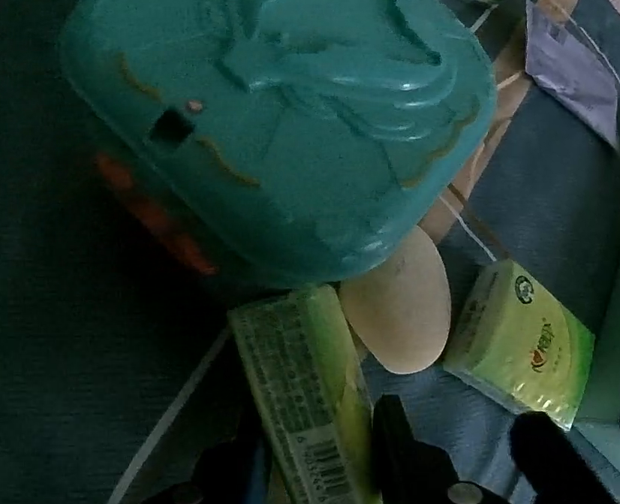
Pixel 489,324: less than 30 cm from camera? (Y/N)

Y

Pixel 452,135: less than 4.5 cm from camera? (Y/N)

N

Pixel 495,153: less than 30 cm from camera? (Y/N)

Y

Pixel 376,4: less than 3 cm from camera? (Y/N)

N

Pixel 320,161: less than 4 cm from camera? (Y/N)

N

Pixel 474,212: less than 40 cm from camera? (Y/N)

Y

